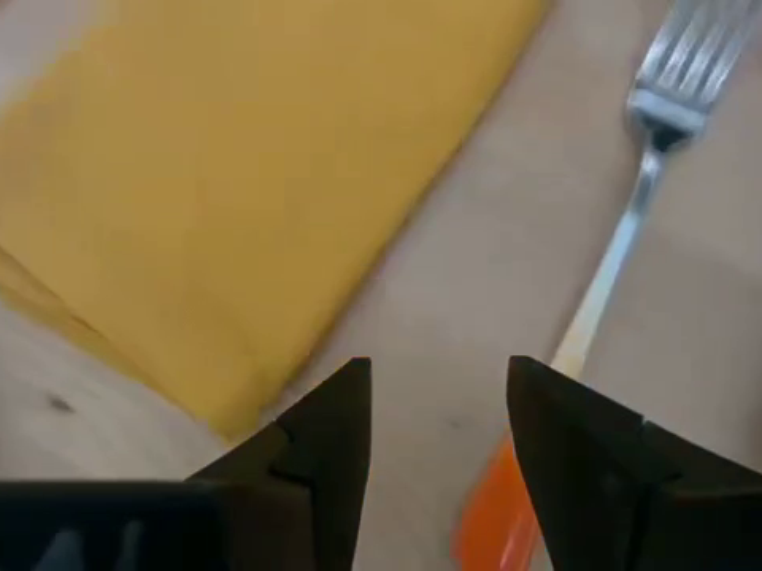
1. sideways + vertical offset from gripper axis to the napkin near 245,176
Left: 5.3cm; up: 3.3cm
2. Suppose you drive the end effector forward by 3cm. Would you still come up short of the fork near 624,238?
Yes
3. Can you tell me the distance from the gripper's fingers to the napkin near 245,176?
8.6cm
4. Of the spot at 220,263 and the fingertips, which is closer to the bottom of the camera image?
The fingertips
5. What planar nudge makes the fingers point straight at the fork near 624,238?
Right: 6.1cm; up: 1.5cm
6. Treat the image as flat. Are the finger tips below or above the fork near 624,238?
Below
